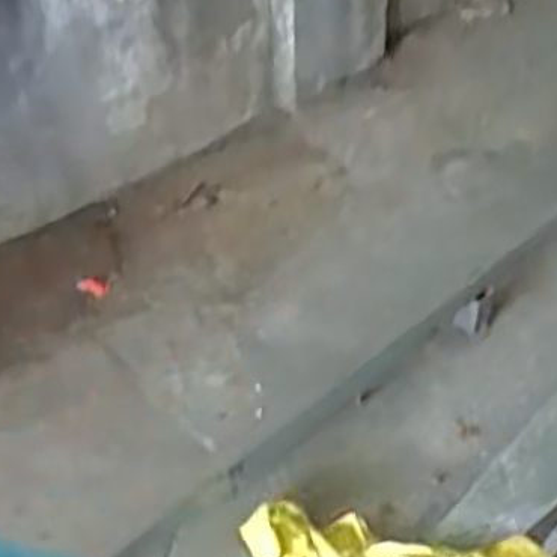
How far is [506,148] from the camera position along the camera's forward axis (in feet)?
6.191

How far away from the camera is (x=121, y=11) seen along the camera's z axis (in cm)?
185.5

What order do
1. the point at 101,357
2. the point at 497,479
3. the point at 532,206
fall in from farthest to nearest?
the point at 532,206, the point at 101,357, the point at 497,479

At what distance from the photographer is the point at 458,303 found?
1.610 m

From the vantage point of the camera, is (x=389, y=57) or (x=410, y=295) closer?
(x=410, y=295)

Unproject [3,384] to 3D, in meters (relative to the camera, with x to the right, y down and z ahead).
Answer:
(-0.467, 0.183, 1.629)

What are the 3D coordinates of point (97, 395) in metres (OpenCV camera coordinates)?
(-0.303, 0.196, 1.592)

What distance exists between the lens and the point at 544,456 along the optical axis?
4.674 ft

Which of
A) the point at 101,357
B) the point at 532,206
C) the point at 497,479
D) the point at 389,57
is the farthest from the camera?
the point at 389,57

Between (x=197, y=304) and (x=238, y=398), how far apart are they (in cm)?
26.4

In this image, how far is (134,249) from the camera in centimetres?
194.3

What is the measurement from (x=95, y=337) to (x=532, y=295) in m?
0.753

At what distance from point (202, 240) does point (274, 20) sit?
0.502m

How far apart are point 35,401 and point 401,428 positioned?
0.615 m

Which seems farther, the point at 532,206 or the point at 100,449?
the point at 532,206

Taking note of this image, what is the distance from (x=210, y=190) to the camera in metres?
2.025

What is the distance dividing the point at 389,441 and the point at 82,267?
0.676m

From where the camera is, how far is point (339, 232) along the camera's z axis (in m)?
1.962

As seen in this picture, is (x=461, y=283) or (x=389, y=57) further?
(x=389, y=57)

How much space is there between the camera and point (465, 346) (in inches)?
64.48

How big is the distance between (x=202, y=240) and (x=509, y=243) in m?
0.652

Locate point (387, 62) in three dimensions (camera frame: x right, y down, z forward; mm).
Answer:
(267, -523, 2347)

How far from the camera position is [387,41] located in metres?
2.307
